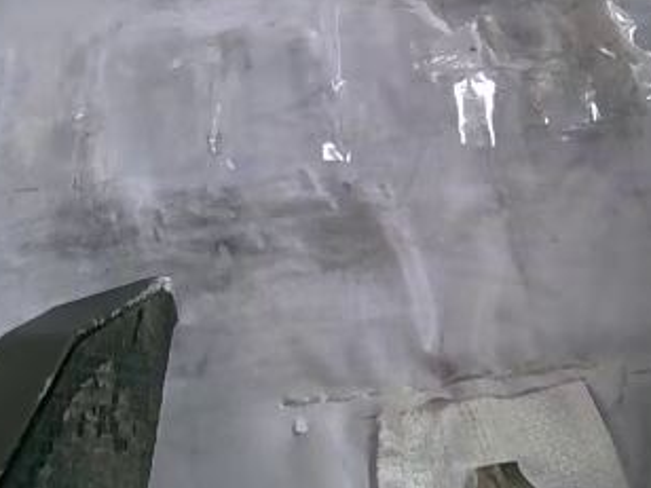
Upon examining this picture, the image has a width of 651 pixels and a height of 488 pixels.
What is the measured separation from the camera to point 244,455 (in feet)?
0.323

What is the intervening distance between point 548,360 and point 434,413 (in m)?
0.016

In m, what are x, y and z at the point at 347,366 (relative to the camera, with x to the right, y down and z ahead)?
(0.003, 0.015, 0.104)

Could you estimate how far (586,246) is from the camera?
11.1 cm

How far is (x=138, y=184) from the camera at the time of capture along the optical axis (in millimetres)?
124

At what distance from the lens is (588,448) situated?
93 mm

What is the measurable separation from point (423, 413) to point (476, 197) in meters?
0.034

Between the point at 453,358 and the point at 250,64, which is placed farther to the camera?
the point at 250,64

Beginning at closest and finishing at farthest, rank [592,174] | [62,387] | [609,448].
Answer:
[62,387], [609,448], [592,174]

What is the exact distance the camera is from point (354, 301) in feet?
0.359

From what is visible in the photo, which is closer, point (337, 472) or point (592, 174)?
point (337, 472)

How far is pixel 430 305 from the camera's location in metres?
0.108

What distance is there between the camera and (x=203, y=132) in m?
0.129

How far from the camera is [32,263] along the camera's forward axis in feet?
0.385

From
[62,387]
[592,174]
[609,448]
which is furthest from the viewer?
[592,174]

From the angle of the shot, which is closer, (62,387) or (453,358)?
(62,387)

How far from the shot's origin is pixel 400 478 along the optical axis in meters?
0.093

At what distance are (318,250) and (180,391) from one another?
0.086 feet

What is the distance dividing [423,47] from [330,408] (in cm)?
6.6

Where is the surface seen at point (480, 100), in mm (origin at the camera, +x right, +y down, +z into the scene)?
(24, -22, 128)

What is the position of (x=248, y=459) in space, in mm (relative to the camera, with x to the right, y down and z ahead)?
(-9, 25, 98)

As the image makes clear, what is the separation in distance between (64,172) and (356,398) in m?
0.057
